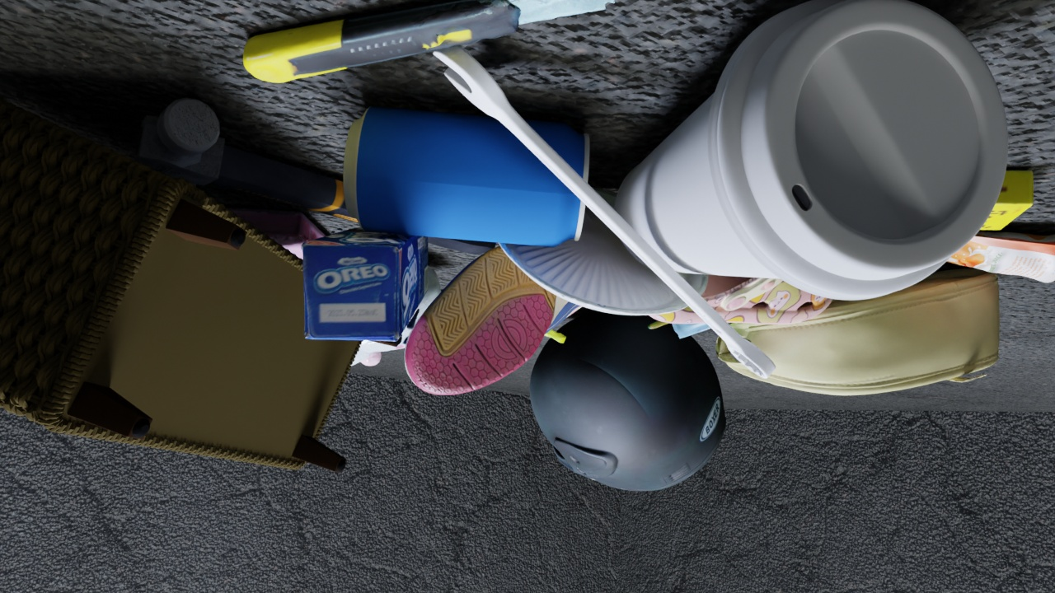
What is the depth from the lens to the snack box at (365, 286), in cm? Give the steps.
Opposite edges: (303, 285), (424, 285)
Physical span parallel to the image plane: about 8.4 cm
Span in the image = 424 - 303 = 121 px
Focal length: about 760 px
Distance from the camera = focal length * physical span / span in the image = 760 * 8.4 / 121 = 52.8 cm
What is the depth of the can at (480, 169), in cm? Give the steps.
Opposite edges: (345, 153), (587, 175)
Physical span parallel to the image plane: about 15.5 cm
Span in the image = sqrt((587 - 345)^2 + (175 - 153)^2) = 243 px
Distance from the camera = focal length * physical span / span in the image = 760 * 15.5 / 243 = 48.5 cm
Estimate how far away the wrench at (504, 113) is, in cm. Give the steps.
Opposite edges: (443, 50), (768, 375)
Physical span parallel to the image plane: about 26.2 cm
Span in the image = sqrt((768 - 443)^2 + (375 - 50)^2) = 460 px
Distance from the camera = focal length * physical span / span in the image = 760 * 26.2 / 460 = 43.3 cm
